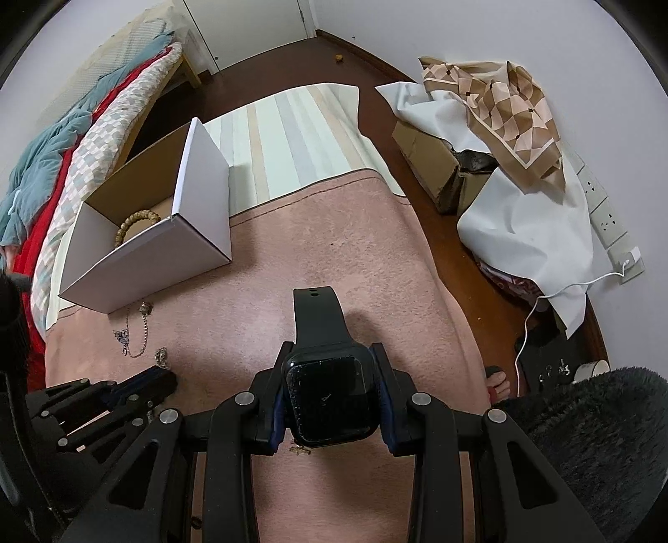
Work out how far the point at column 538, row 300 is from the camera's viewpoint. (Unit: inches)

Relative to the camera, the point at column 538, row 300 sits at a depth of 16.0 in.

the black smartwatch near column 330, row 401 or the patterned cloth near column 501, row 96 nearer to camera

Comparing how far the black smartwatch near column 330, row 401 and the patterned cloth near column 501, row 96 are from the camera, the nearer is the black smartwatch.

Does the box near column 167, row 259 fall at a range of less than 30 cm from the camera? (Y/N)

Y.

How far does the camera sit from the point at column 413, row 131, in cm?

The point at column 413, row 131 appears at a camera distance of 56.2 cm.

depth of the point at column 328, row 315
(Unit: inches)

The estimated depth of the point at column 328, row 315 from the camera is 4.6 in.

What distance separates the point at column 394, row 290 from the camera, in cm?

From the viewpoint of this photo, the point at column 394, row 290 is 15.9 cm away.

